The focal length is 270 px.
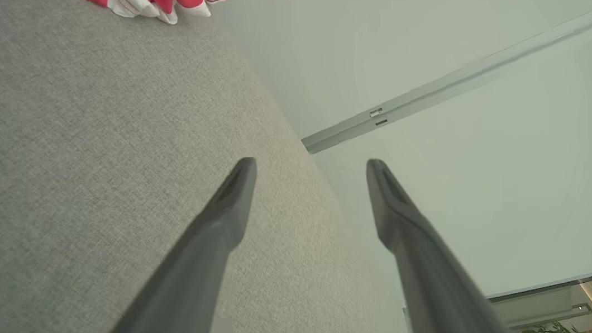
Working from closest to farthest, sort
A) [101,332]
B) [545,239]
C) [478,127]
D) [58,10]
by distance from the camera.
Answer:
1. [101,332]
2. [58,10]
3. [478,127]
4. [545,239]

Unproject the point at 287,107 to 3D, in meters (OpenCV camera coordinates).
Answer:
(-0.021, -0.175, 0.791)

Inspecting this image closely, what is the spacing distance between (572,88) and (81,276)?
1.031 meters

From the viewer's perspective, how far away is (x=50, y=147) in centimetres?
15.6

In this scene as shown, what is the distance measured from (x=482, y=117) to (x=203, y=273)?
0.890 meters

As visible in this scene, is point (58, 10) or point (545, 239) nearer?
point (58, 10)

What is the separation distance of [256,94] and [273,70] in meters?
0.365

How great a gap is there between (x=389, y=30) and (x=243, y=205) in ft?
2.276

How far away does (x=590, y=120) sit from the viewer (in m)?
0.708

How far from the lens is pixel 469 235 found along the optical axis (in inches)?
39.87

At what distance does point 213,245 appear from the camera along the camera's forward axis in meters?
0.073

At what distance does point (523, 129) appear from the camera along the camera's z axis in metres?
0.750

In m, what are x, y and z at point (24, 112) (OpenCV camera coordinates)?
(-0.153, -0.031, 0.150)

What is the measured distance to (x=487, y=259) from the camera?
1.078 m

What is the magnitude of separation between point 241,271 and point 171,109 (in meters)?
0.157

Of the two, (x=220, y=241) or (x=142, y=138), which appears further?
(x=142, y=138)

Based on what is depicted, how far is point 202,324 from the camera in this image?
0.215ft

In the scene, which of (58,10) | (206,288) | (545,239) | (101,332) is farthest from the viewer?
(545,239)

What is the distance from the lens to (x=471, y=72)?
2.205ft

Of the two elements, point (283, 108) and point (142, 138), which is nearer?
point (142, 138)

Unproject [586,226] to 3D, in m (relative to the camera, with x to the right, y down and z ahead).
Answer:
(1.059, 0.222, 0.927)

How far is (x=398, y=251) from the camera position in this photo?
0.079 m

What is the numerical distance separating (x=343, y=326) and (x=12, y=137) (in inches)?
15.16
